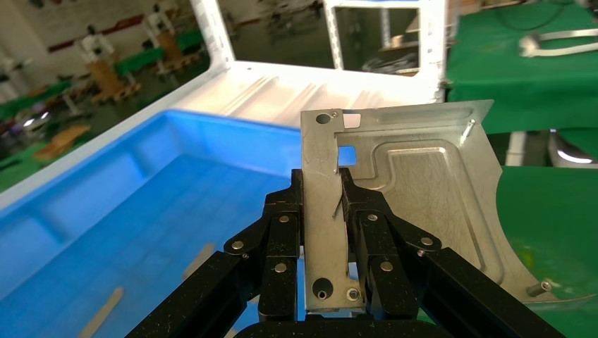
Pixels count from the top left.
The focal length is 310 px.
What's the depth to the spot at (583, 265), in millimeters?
527
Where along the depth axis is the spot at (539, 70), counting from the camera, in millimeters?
1254
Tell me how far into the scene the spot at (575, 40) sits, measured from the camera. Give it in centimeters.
138.0
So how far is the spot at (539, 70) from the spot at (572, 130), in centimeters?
29.6
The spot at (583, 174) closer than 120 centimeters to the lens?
yes
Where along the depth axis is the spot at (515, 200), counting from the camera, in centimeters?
67.3
